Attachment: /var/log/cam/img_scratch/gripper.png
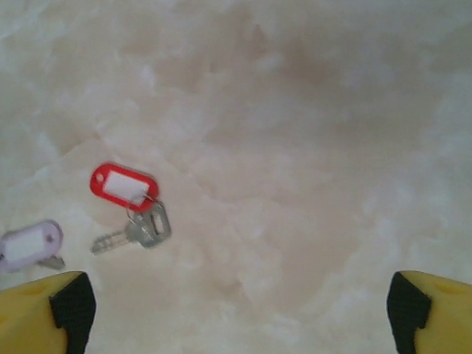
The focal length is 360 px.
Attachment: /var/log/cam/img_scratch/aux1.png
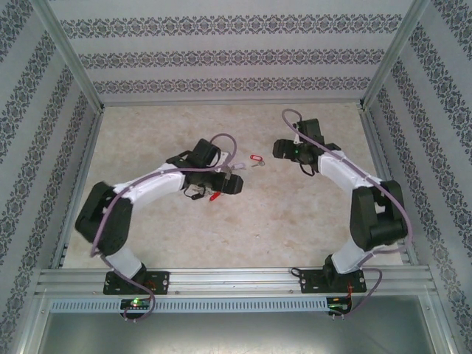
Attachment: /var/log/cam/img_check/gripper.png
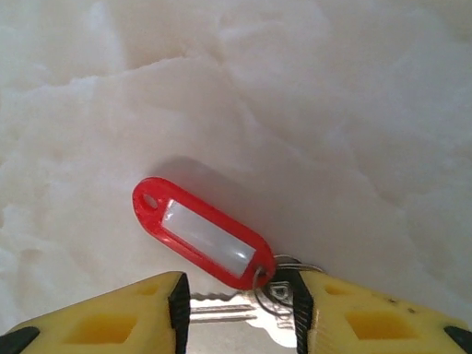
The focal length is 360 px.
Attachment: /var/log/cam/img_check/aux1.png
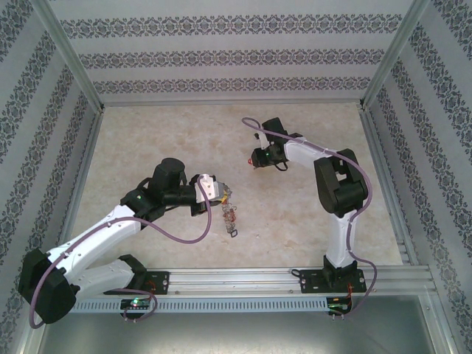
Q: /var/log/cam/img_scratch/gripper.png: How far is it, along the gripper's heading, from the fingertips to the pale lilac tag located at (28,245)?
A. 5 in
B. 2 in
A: A
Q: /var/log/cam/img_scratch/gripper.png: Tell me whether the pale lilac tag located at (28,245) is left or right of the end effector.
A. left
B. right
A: A
